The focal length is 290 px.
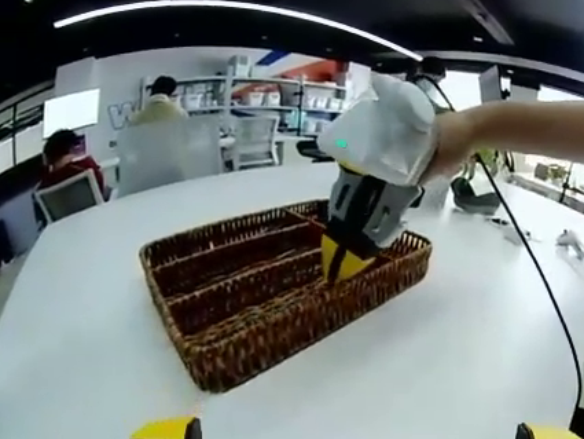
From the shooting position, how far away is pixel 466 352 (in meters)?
0.231

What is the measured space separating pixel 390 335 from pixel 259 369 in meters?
0.140

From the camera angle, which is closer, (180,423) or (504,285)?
(180,423)

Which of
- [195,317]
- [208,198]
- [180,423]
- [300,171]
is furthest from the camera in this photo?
[300,171]

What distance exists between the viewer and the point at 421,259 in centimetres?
35.5

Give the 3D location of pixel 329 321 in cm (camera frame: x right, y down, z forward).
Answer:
(3.5, 9.9, 26.9)

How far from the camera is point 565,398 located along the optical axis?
0.145 m

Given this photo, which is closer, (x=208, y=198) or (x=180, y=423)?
(x=180, y=423)

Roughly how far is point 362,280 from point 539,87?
5.105 m

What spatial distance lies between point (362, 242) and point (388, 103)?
137 mm

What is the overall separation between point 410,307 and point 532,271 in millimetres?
312

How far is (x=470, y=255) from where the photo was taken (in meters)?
0.452

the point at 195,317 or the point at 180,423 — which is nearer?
the point at 180,423

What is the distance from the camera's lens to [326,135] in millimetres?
210

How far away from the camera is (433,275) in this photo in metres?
0.384

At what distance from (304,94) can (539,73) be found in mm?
4017

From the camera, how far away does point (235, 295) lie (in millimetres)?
300

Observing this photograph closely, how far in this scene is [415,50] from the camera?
4.310m

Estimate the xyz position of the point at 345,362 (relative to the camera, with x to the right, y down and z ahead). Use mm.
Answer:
(45, 129, 236)

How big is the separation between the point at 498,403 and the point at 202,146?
1307 millimetres

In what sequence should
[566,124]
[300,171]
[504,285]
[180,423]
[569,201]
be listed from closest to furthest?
[180,423] → [566,124] → [504,285] → [300,171] → [569,201]

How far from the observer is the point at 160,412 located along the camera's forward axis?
7.22 inches

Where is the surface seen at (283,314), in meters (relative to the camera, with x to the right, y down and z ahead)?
(-0.008, 0.077, 0.230)
